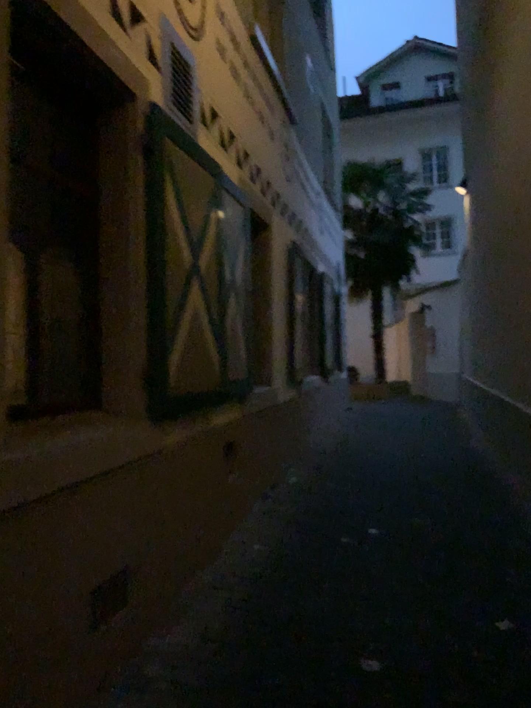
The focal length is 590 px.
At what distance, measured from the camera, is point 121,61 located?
8.57 ft

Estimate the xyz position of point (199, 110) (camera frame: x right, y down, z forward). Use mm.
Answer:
(-412, -1490, 3748)

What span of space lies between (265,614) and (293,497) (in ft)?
6.61

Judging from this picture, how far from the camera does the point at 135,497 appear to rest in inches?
105

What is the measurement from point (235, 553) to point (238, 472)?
831 mm

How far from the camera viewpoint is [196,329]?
3299mm

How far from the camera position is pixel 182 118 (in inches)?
127

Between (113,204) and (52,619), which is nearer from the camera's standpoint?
(52,619)

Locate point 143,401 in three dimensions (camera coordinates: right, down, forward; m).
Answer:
(-0.57, 0.26, 2.79)

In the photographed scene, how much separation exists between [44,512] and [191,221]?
182 cm

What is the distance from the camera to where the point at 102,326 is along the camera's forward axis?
278 cm

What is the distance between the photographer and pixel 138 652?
258cm

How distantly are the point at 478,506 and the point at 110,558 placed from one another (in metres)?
3.13

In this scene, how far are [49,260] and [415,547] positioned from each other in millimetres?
2792

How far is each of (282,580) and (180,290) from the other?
5.53 ft

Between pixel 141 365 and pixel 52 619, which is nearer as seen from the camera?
pixel 52 619

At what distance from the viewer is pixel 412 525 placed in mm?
4203

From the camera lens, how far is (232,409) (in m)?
4.22

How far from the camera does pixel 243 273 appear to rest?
172 inches

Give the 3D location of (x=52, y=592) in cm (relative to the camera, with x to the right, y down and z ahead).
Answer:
(-72, 83, 200)
